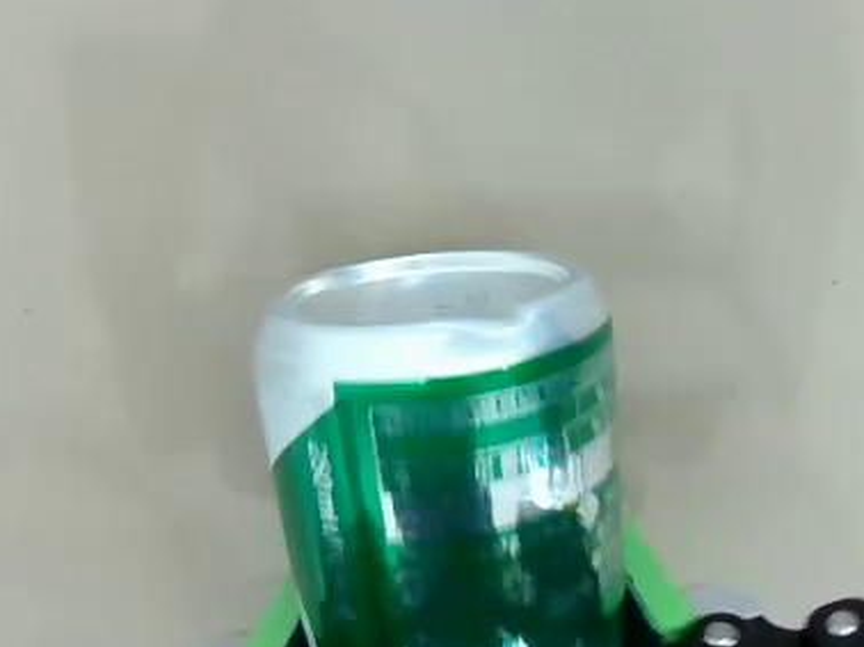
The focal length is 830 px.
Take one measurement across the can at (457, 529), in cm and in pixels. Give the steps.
True size ≈ 4.8 cm
Opposite edges: (286, 539), (619, 521)
Apparent size = √((619 - 286)² + (539 - 521)²) = 333 px
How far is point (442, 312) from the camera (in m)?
0.106
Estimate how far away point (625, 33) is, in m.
0.139
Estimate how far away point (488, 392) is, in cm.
10.2
